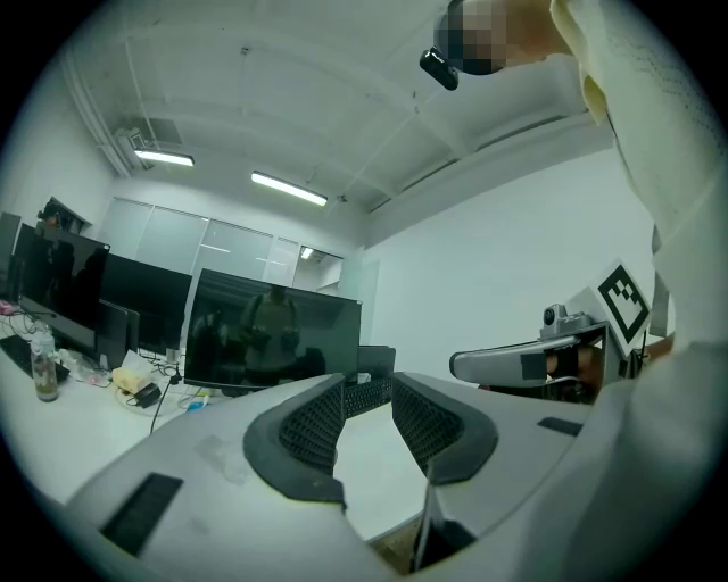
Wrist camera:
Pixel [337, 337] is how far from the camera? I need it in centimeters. 65.0 cm, roughly.
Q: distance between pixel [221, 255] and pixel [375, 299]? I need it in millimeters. About 2577 mm.
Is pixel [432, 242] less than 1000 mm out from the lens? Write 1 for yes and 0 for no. 0
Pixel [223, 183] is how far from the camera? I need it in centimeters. Depth: 214.2 cm.
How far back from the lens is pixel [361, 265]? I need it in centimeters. It's about 292.0 cm away.
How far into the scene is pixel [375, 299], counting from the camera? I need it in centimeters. I'd say 264.7 cm.
